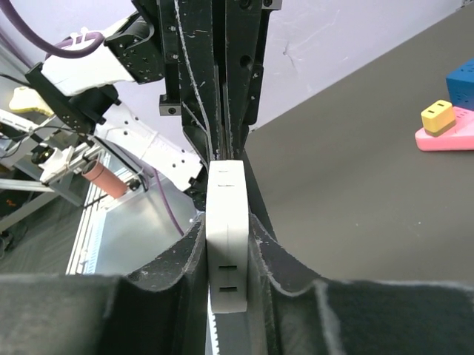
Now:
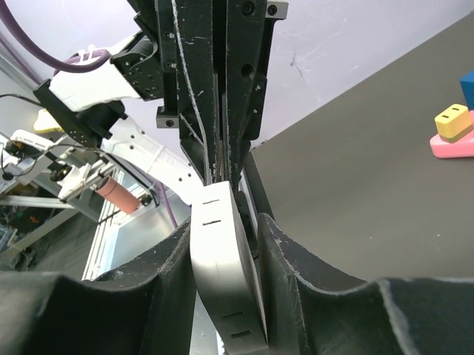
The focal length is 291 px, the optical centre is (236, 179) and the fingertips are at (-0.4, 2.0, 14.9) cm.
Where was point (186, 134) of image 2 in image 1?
[188, 121]
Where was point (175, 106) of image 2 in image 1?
[178, 95]
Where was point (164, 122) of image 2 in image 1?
[167, 110]
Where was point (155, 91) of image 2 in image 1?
[149, 74]
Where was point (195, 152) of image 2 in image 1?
[197, 138]
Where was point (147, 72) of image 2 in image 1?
[142, 55]
